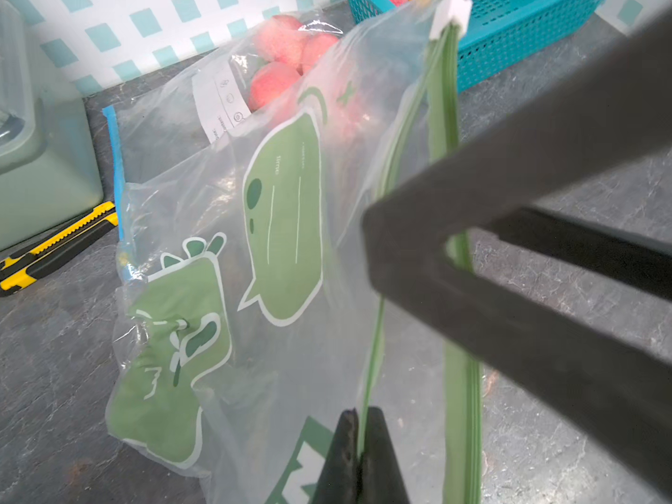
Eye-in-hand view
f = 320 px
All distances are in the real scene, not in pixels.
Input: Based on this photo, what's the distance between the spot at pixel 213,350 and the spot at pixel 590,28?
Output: 26.1in.
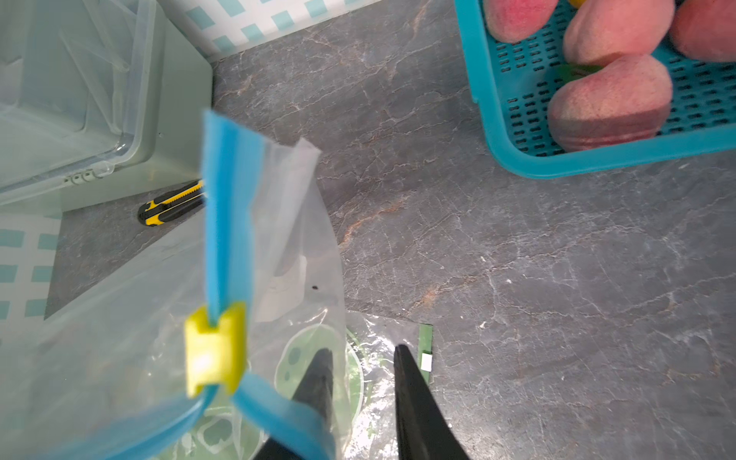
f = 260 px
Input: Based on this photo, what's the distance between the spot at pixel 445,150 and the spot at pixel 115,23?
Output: 15.7in.
